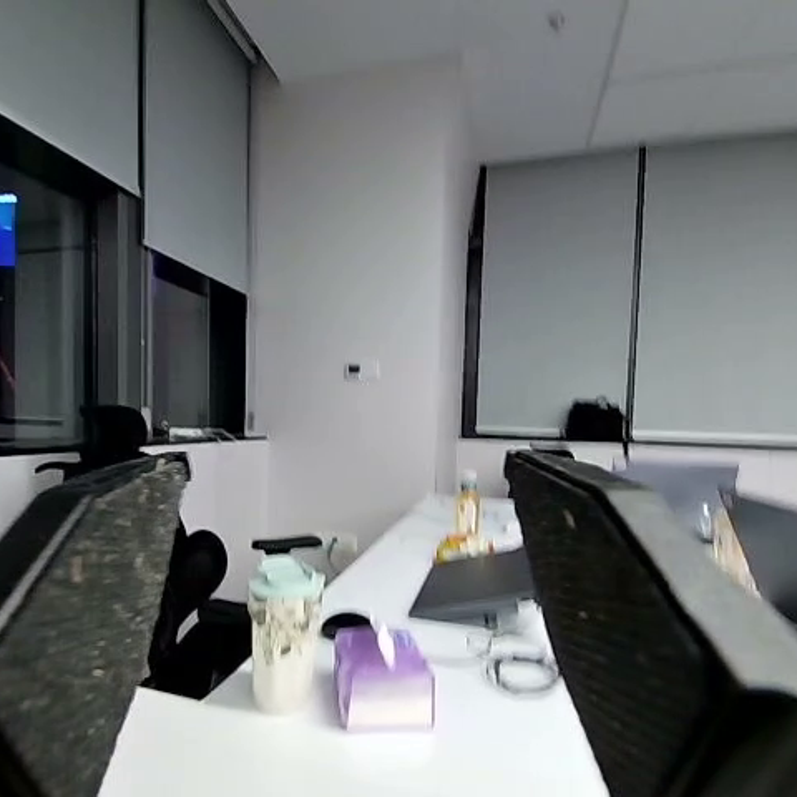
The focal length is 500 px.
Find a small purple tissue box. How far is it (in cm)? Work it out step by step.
Location: (384, 681)
Endpoints: (334, 678), (434, 678)
Size in pixels = 434 - 334 = 100 px
Physical size ≈ 10.7 cm
Distance from the camera = focal length × physical size / size in pixels = 500 × 10.7 / 100 = 53.5 cm
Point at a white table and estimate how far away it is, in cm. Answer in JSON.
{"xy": [482, 756], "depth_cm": 49.5}
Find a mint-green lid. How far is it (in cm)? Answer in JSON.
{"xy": [286, 578], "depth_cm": 56.0}
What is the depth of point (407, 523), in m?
1.504
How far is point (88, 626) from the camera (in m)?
0.066
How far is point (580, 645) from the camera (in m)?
0.072
